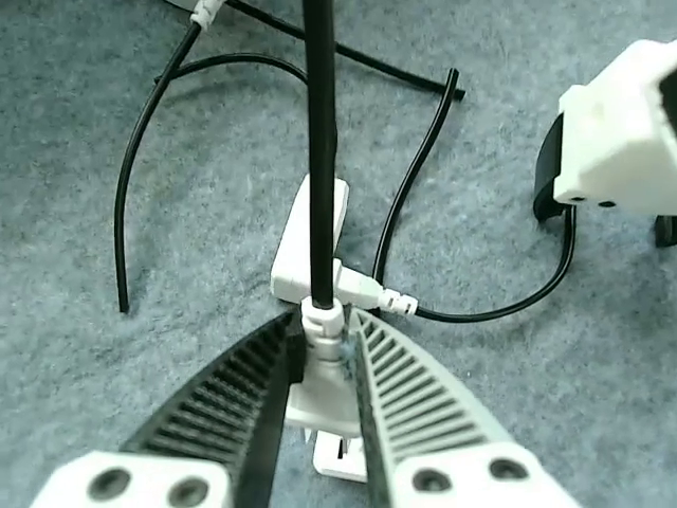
1. Tell me the distance from the viewpoint to pixel [619, 315]. Reply in plain English.
I'd say 8.2 inches.
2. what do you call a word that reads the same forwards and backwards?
It's called a palindrome.
3. Guess how far the white two-prong plug at pixel [323, 319] is from the lens. Reply in plain English.
4.7 inches or so.
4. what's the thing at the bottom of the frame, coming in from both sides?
It's a pair of ribbed gripper fingers.
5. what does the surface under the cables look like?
It's a mottled blue-grey surface that looks like felt or carpet.
6. Please tell me the depth of the white outlet socket block at pixel [294, 246] as seen from the camera. Reply in plain English.
The white outlet socket block at pixel [294, 246] sits about 7.1 inches away.
7. Looking at this photo, what's the depth of pixel [15, 254]? Reply in plain English.
About 8.1 inches from the camera.
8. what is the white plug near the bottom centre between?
the two gripper fingers
